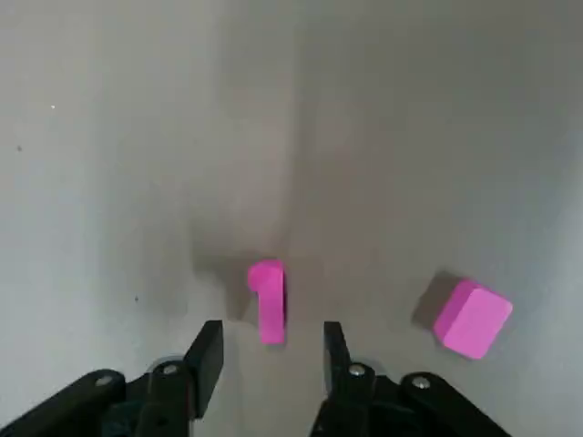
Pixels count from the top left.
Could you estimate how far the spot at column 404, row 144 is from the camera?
about 16.3 centimetres
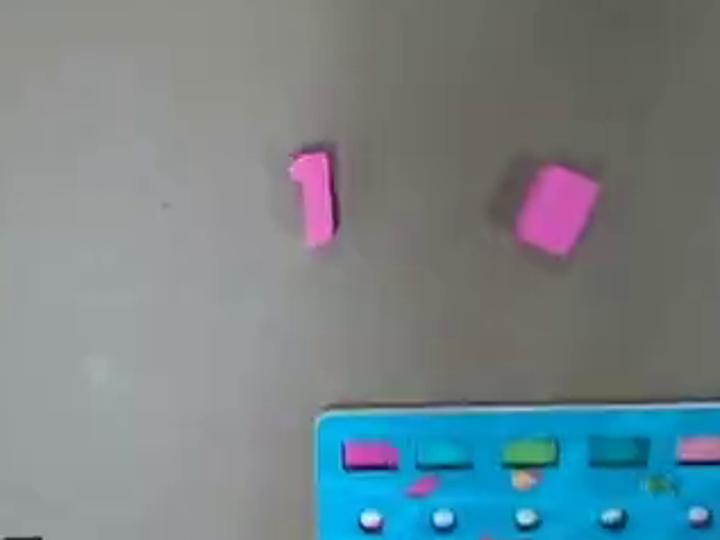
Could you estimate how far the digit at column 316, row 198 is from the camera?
about 36.0 centimetres
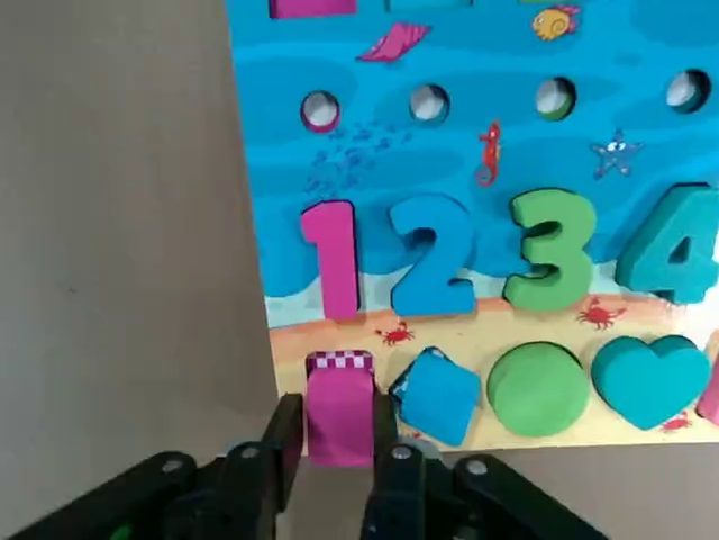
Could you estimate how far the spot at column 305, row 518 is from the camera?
about 18.8 centimetres
